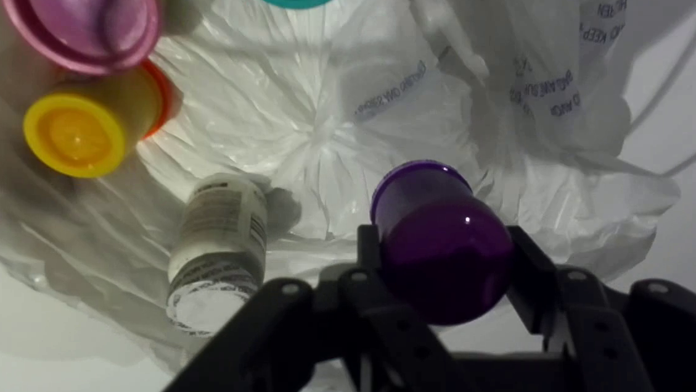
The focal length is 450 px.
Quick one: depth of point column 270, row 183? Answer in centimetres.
26.7 centimetres

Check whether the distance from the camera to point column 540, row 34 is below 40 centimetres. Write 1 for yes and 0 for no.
1

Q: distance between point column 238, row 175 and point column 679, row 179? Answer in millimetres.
297 millimetres

